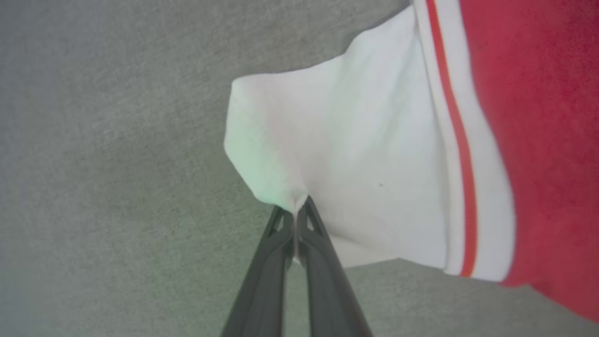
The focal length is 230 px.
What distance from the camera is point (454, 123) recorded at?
0.318ft

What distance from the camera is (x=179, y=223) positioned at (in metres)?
0.149

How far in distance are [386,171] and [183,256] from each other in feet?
0.453

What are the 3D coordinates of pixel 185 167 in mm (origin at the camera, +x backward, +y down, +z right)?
(-144, 3, -71)

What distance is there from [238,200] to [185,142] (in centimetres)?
4.9

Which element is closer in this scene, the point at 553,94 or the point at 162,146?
the point at 553,94

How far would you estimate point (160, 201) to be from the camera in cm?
14.8

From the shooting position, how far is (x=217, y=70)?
0.135m

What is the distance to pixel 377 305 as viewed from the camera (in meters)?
0.136

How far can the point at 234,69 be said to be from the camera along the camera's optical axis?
13.4 centimetres

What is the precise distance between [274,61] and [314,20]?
0.030 meters

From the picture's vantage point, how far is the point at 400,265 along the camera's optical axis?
0.429ft

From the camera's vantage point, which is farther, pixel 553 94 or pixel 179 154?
pixel 179 154

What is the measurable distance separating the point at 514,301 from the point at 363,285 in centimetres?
8.6

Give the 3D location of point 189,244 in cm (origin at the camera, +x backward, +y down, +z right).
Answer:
(-14.9, 5.4, -7.2)

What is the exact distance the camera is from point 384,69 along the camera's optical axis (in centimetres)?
9.9

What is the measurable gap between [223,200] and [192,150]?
1.45 inches

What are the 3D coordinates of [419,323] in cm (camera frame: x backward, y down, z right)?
(-13.4, 9.7, 7.2)

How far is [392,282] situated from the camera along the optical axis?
0.132 meters

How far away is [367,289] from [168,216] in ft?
0.437
